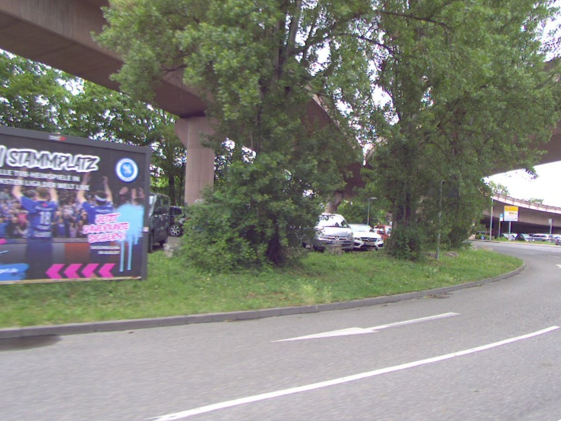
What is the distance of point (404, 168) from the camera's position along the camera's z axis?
1843 cm

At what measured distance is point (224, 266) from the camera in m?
11.7

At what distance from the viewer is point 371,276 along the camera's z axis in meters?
13.0

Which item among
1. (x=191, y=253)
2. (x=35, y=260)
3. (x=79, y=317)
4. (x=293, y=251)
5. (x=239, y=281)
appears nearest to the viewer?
(x=79, y=317)

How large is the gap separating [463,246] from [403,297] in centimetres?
1925

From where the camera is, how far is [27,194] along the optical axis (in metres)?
8.55

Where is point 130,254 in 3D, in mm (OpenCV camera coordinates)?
(-3162, 889, 9832)

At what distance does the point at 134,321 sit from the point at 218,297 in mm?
2080

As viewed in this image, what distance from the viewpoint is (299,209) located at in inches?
460

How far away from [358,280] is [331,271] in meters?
1.36

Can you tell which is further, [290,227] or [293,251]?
[293,251]

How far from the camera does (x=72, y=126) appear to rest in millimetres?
35597

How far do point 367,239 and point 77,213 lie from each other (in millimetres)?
16816

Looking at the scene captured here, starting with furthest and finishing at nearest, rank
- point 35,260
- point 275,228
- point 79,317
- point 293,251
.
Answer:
point 293,251, point 275,228, point 35,260, point 79,317

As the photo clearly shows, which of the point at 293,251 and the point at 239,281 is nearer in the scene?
the point at 239,281

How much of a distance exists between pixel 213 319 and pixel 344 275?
6.39 metres

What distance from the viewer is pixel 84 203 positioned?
9239 millimetres

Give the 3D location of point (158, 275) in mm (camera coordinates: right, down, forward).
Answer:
(-2642, 1353, 10076)

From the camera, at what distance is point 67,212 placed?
900 centimetres

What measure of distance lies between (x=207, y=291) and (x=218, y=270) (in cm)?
175

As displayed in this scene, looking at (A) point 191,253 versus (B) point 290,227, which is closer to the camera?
(A) point 191,253

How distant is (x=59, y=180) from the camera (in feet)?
29.4

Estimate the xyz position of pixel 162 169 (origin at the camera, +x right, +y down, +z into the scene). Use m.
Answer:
(-11.47, -3.81, 45.84)
